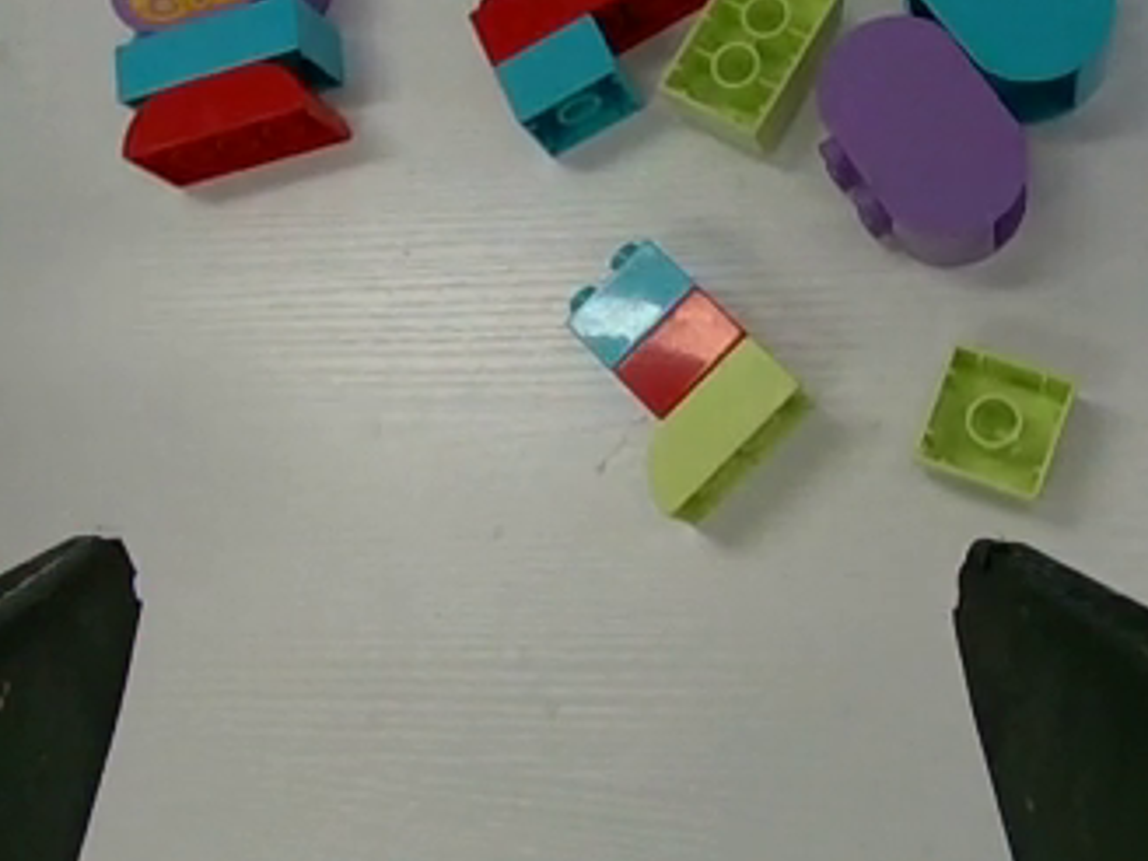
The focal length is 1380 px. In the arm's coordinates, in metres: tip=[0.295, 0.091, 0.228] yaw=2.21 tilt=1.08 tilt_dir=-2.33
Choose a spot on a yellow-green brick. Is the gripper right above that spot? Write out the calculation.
Yellow-green brick: at (740, 64)
Going straight down, the gripper lands at: (817, 616)
Gap right in the image ≈ -0.013 m
Gap up in the image ≈ 0.149 m
Image right, in the arm's axes = (cos(yaw), sin(yaw)) = (cos(2.21), sin(2.21)) = (-0.597, 0.803)
Image up, in the arm's axes = (-sin(yaw), cos(yaw)) = (-0.803, -0.597)
Move = gap right · image right + gap up · image up = -0.013 · (-0.597, 0.803) + 0.149 · (-0.803, -0.597) = (-0.112, -0.099) m
Target = tip + move = (0.295, 0.091) + (-0.112, -0.099) = (0.183, -0.008) m
Length of the move = √((-0.112)² + (-0.099)²) = 0.149 m
Lined up (within 0.02 m)? 0.149 ≥ 0.02, so no
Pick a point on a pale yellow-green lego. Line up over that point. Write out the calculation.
Pale yellow-green lego: at (747, 400)
Going straight down, the gripper lands at: (817, 616)
Gap right in the image ≈ -0.011 m
Gap up in the image ≈ 0.052 m
Image right, in the arm's axes = (cos(yaw), sin(yaw)) = (cos(2.21), sin(2.21)) = (-0.597, 0.803)
Image up, in the arm's axes = (-sin(yaw), cos(yaw)) = (-0.803, -0.597)
Move = gap right · image right + gap up · image up = -0.011 · (-0.597, 0.803) + 0.052 · (-0.803, -0.597) = (-0.035, -0.040) m
Target = tip + move = (0.295, 0.091) + (-0.035, -0.040) = (0.260, 0.051) m
Length of the move = √((-0.035)² + (-0.040)²) = 0.053 m
Lined up before moving (within 0.02 m)? 0.053 ≥ 0.02, so no
